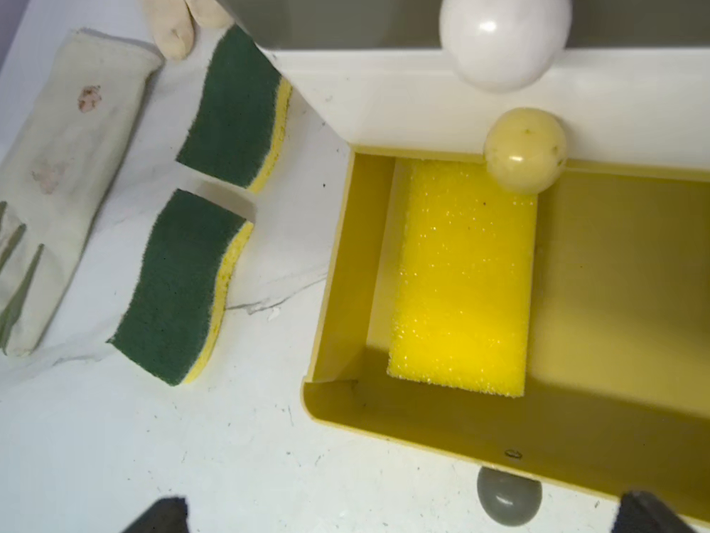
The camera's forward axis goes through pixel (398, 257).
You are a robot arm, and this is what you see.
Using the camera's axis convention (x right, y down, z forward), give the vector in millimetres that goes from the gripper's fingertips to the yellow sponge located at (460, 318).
32, -17, 152
